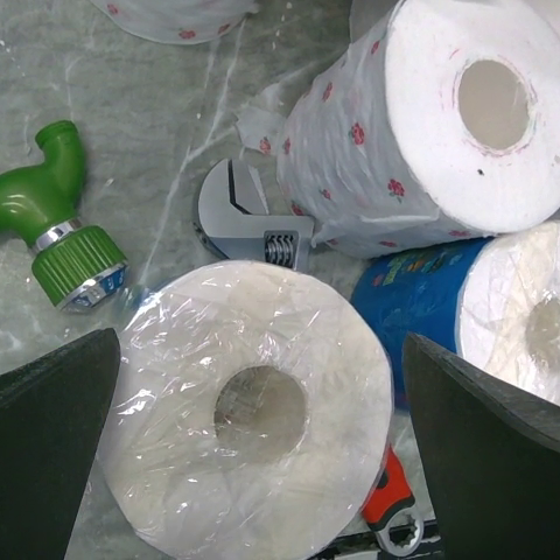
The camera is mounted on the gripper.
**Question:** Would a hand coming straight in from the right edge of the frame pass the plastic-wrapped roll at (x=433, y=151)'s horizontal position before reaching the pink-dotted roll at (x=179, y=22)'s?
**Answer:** Yes

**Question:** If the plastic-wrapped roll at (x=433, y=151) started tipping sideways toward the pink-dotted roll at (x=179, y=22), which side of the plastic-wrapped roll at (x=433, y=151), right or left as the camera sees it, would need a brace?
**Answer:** Left

